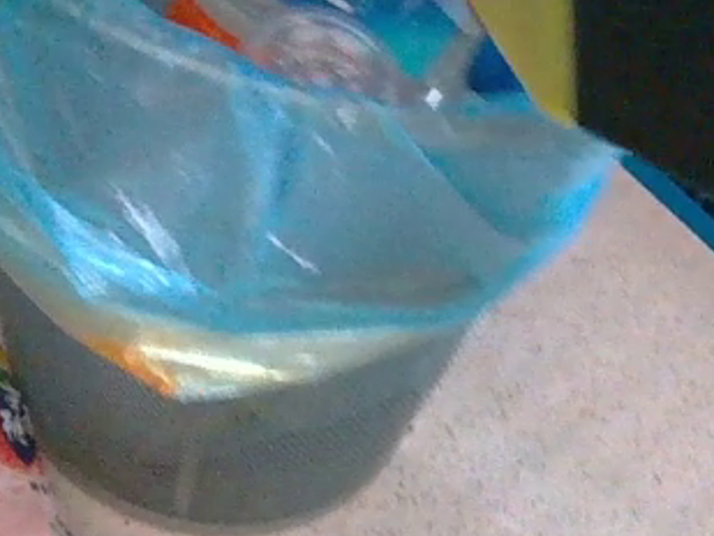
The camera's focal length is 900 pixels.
In the actual world, the spot at pixel <509, 10> is how far from the spot at pixel <354, 437>?
294 millimetres
Please report the distance between the lens and the spot at pixel <442, 269>.
259 millimetres
distance from the spot at pixel <442, 269> to the spot at pixel <308, 132>?
65 millimetres
What is the Euclidean distance between the spot at pixel <581, 447> and the spot at pixel <486, 419>?
60 millimetres
Let me know whether the spot at pixel <509, 10> is farther from the camera than 60 millimetres. Return a boolean.
true
From the camera's point of view, how much farther is the spot at pixel <486, 419> than the spot at pixel <354, 437>?
134 millimetres
